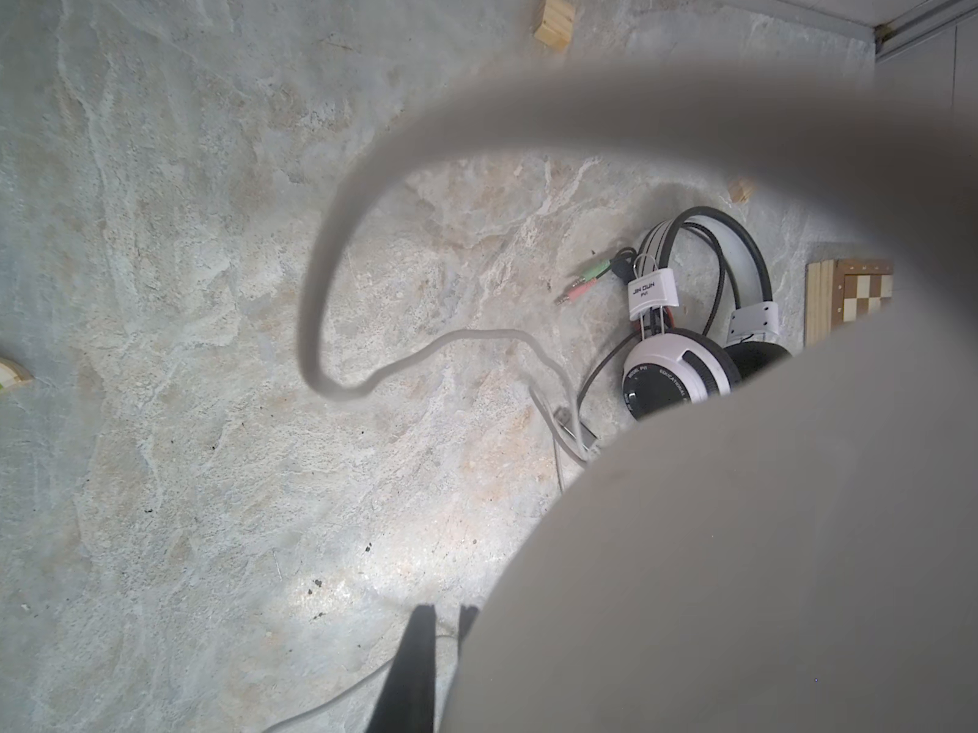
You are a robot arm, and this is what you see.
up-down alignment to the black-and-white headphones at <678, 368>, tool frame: 5.4 cm down
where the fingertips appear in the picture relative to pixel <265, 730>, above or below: above
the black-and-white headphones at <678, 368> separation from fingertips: 33.4 cm
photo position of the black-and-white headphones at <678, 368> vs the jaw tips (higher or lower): higher
